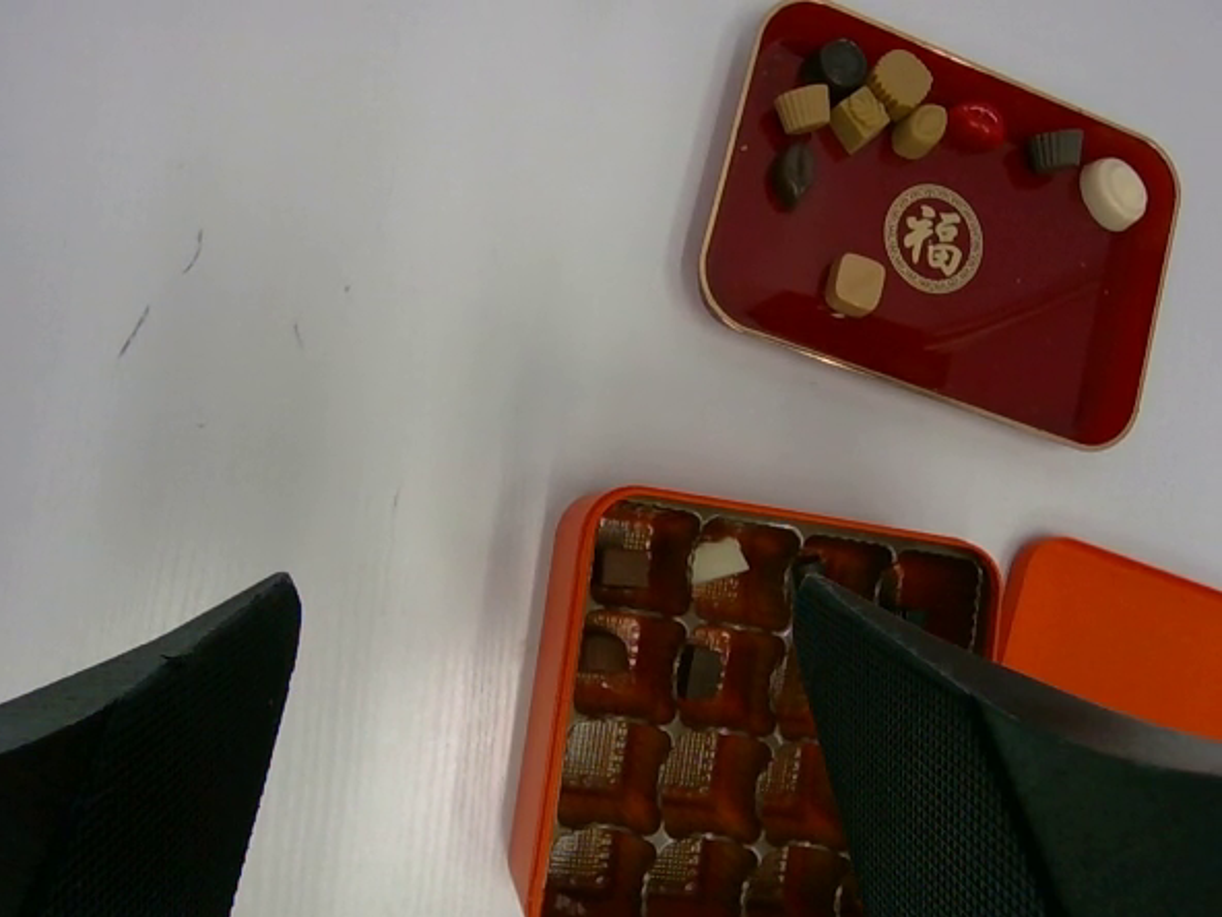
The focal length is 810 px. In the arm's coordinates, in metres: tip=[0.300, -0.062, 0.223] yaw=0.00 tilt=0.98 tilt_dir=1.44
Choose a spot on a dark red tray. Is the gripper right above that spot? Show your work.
Dark red tray: pixel (1037, 341)
Spot straight below the gripper: (458, 586)
Offset right in the image ≈ 0.291 m
Offset up in the image ≈ 0.122 m
Image right, in the arm's axes = (cos(yaw), sin(yaw)) = (cos(0.00), sin(0.00)) = (1.000, 0.000)
Image up, in the arm's axes = (-sin(yaw), cos(yaw)) = (0.000, 1.000)
Move = offset right * image right + offset up * image up = 0.291 * (1.000, 0.000) + 0.122 * (0.000, 1.000) = (0.291, 0.122) m
New position = tip + move = (0.300, -0.062) + (0.291, 0.122) = (0.591, 0.060) m
Length of the move = sqrt(0.291^2 + 0.122^2) = 0.316 m
Lined up (within 0.02 m)? 0.316 >= 0.02, so no
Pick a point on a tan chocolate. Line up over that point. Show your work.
Tan chocolate: pixel (898, 81)
Spot straight below the gripper: (458, 586)
Offset right in the image ≈ 0.205 m
Offset up in the image ≈ 0.240 m
Image right, in the arm's axes = (cos(yaw), sin(yaw)) = (cos(0.00), sin(0.00)) = (1.000, 0.000)
Image up, in the arm's axes = (-sin(yaw), cos(yaw)) = (0.000, 1.000)
Move = offset right * image right + offset up * image up = 0.205 * (1.000, 0.000) + 0.240 * (0.000, 1.000) = (0.205, 0.240) m
New position = tip + move = (0.300, -0.062) + (0.205, 0.240) = (0.505, 0.178) m
Length of the move = sqrt(0.205^2 + 0.240^2) = 0.316 m
Lined up to begin with (within 0.02 m)? 0.316 >= 0.02, so no
